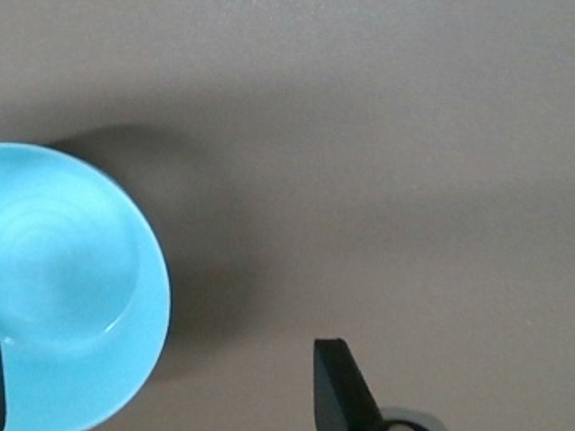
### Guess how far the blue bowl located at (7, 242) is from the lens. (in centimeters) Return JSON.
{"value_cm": 28.2}

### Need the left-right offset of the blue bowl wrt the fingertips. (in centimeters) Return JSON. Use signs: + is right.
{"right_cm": -7.4}

